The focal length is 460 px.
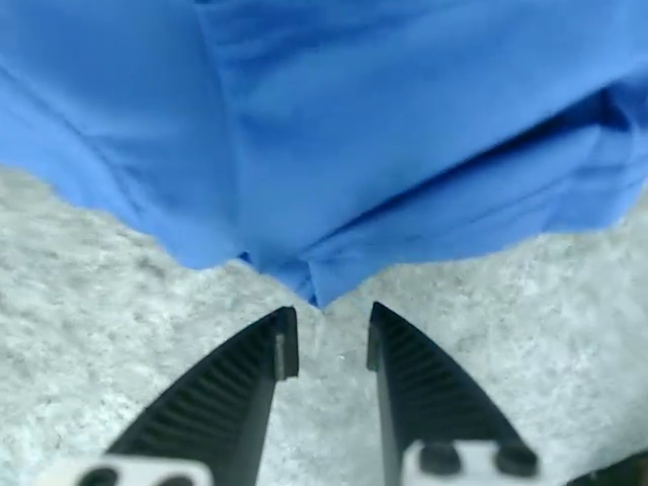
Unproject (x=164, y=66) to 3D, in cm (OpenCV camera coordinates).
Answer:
(-3.8, -4.3, 11.2)

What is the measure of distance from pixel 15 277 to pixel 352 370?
13.2 cm

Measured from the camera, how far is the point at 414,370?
4.08 inches

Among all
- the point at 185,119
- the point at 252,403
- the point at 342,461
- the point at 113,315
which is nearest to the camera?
the point at 252,403

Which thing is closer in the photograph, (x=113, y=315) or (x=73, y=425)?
(x=113, y=315)

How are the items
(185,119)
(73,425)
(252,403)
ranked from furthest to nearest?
1. (73,425)
2. (185,119)
3. (252,403)

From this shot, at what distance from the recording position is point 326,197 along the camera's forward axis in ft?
0.40

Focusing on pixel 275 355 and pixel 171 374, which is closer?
pixel 275 355

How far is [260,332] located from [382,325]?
3.3 centimetres

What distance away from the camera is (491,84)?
0.11m

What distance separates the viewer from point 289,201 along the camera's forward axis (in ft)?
0.40

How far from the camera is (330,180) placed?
4.68 inches

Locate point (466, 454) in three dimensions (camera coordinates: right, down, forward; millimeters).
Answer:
(24, 34, 75)

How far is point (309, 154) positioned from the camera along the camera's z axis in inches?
4.59

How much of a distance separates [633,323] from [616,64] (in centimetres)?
12.0

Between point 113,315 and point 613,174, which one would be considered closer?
point 613,174

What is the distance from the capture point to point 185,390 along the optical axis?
96 millimetres

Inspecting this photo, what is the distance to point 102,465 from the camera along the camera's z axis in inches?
2.86

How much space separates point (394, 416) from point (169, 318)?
0.368 ft

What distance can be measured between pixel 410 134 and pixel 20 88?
0.10 meters

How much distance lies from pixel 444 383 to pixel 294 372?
0.04 meters

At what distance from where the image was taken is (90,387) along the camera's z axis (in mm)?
192

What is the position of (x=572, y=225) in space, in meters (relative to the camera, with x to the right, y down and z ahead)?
(0.076, -0.006, 0.140)
